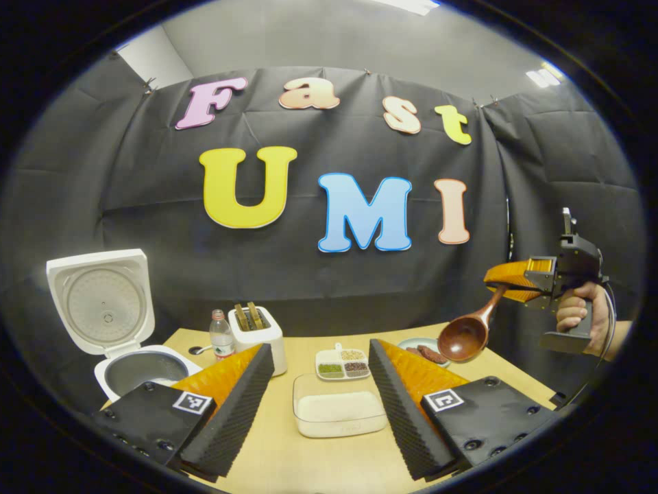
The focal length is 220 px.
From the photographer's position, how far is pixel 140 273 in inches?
13.90

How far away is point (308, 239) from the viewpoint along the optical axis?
0.787 m

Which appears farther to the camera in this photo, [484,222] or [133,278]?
[484,222]

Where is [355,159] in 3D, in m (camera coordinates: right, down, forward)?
(0.104, -0.382, 0.779)

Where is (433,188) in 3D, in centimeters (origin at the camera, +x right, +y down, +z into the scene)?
(44.4, -28.2, 82.2)

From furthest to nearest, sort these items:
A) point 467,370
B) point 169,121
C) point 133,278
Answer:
point 169,121, point 467,370, point 133,278

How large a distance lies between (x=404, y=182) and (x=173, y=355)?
39.56 inches

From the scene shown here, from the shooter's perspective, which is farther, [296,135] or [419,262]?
[419,262]

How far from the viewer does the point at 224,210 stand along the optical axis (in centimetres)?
71.4

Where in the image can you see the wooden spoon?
[464,337]

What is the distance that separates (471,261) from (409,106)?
87.9 centimetres

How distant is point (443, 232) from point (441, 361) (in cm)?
58.1

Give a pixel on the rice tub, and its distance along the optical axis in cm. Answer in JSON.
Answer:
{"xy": [337, 412], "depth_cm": 40.0}

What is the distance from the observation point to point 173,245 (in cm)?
68.5

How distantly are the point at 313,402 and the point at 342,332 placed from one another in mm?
418

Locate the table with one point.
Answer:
(320, 459)

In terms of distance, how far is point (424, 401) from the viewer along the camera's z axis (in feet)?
0.207

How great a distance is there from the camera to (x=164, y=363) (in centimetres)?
35.7

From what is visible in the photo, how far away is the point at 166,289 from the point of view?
0.698m

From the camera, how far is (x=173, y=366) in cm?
35.7
